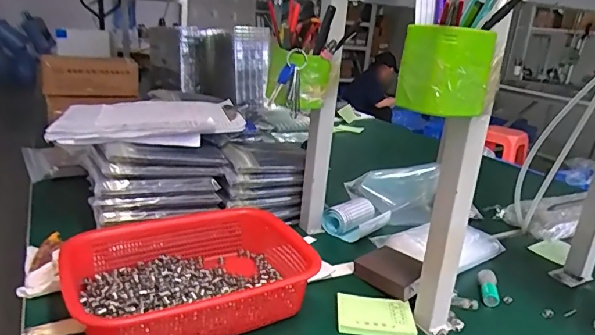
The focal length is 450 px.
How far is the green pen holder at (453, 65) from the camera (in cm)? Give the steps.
Opposite edges: (398, 76), (497, 75)
Real span ≈ 9.9 cm
Span in pixels = √((497 - 398)² + (76 - 75)²) = 99 px
Distance from the camera = focal length × real span / span in pixels = 450 × 9.9 / 99 = 45.0 cm
